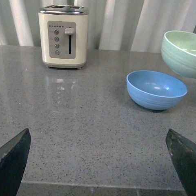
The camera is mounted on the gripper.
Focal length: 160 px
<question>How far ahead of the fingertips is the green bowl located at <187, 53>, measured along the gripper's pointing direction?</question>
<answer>around 22.6 centimeters</answer>
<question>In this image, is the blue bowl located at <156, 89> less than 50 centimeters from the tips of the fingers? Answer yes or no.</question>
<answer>yes</answer>
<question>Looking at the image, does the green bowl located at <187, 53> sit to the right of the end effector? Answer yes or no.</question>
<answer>yes</answer>
